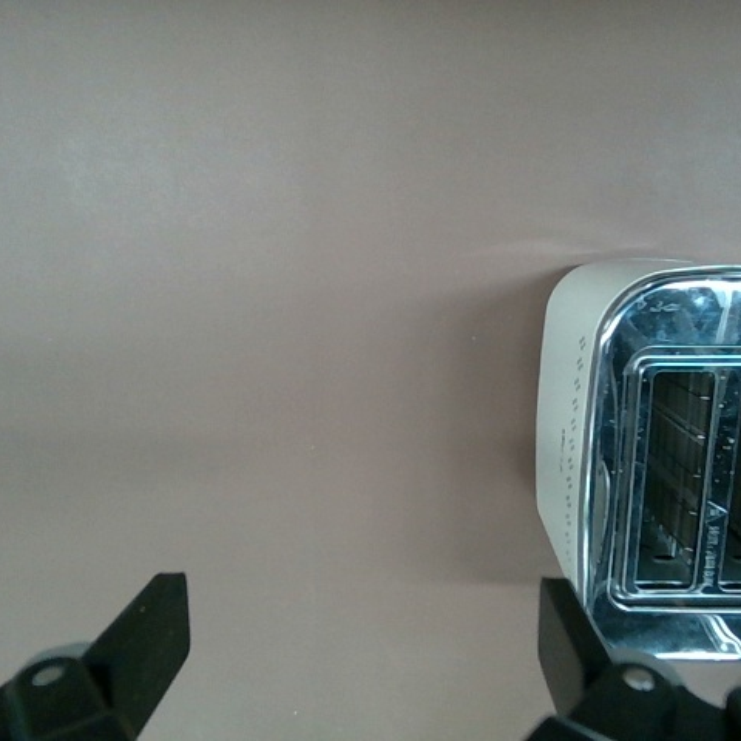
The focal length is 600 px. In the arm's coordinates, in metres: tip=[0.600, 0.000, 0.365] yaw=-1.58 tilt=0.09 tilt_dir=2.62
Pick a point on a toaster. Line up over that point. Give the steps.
Toaster: pixel (700, 448)
Spot straight below the gripper: (409, 362)
Offset right in the picture ≈ 0.179 m
Offset up in the picture ≈ -0.024 m
Picture right, in the arm's axes = (cos(yaw), sin(yaw)) = (cos(-1.58), sin(-1.58)) = (-0.009, -1.000)
Picture up, in the arm's axes = (-sin(yaw), cos(yaw)) = (1.000, -0.009)
Move = offset right × picture right + offset up × picture up = 0.179 × (-0.009, -1.000) + (-0.024) × (1.000, -0.009) = (-0.026, -0.179) m
New position = tip + move = (0.600, 0.000) + (-0.026, -0.179) = (0.574, -0.179) m
Length of the move = √((-0.026)² + (-0.179)²) = 0.181 m
Lined up already (within 0.02 m)? 0.181 ≥ 0.02, so no
